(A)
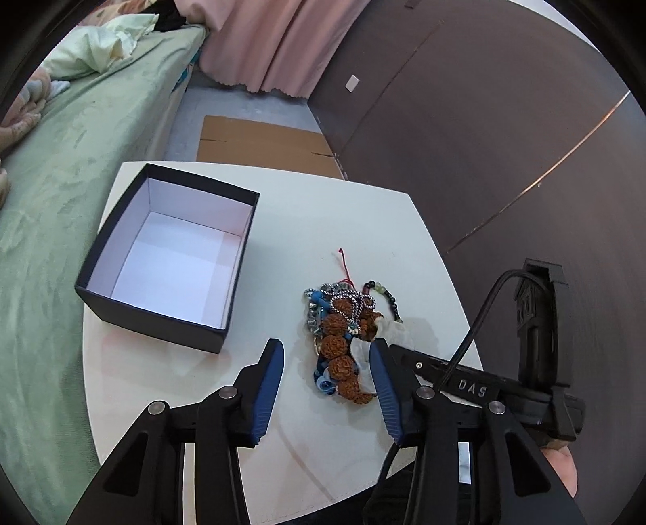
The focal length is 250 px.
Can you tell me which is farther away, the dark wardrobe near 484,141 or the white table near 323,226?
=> the dark wardrobe
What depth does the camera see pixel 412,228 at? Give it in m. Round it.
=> 0.36 m
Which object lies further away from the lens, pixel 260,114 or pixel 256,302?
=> pixel 260,114
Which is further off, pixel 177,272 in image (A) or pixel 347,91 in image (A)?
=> pixel 347,91 in image (A)
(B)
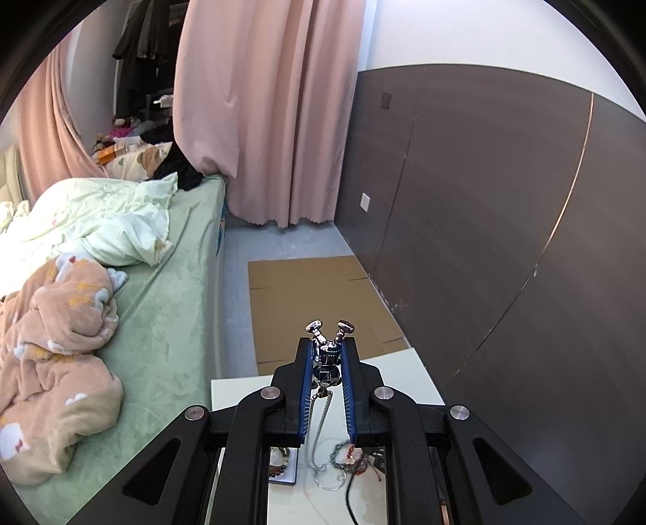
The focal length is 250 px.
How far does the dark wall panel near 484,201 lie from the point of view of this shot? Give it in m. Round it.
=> 0.63 m
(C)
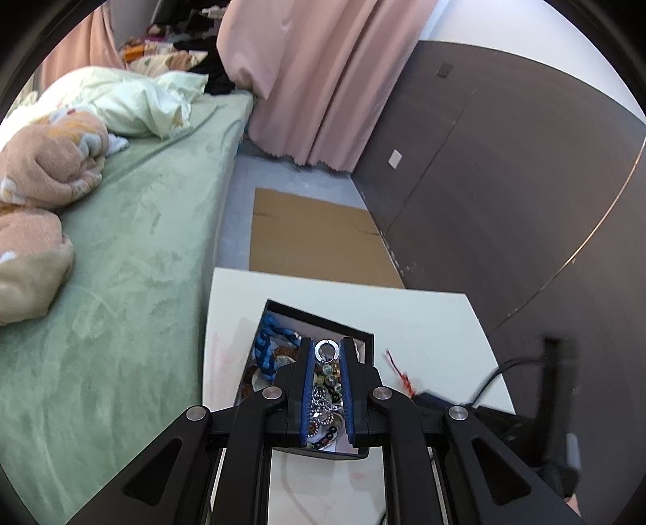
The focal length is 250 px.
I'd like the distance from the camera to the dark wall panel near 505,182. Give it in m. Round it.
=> 0.62 m
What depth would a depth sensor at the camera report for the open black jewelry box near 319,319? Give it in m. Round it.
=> 0.22 m
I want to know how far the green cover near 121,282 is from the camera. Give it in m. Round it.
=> 0.21 m
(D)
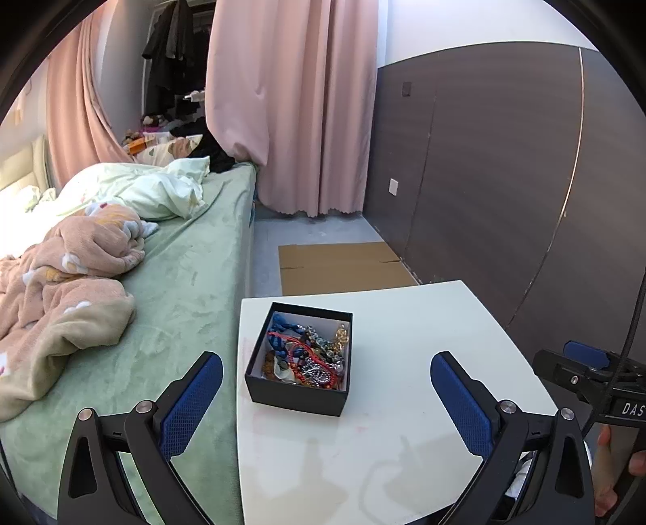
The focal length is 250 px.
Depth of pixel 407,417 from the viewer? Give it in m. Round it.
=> 0.25 m
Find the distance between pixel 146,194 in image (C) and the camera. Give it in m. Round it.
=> 0.31 m
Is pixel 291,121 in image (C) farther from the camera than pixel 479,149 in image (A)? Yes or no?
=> yes
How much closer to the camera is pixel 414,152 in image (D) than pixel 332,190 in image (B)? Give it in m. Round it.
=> 0.54 m
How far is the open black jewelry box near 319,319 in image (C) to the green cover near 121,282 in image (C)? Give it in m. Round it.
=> 0.22 m
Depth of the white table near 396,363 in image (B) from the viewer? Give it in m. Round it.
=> 0.49 m
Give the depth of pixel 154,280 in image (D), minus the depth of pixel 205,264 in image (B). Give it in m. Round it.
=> -0.27 m
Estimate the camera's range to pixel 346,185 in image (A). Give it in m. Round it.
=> 0.33 m
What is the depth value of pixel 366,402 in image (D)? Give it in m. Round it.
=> 0.27 m
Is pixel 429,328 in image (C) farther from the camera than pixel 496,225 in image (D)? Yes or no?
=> no
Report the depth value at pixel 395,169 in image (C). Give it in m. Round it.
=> 1.21 m
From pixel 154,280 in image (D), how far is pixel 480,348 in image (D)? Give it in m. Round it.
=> 0.60 m
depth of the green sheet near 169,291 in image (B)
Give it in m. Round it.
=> 0.57 m
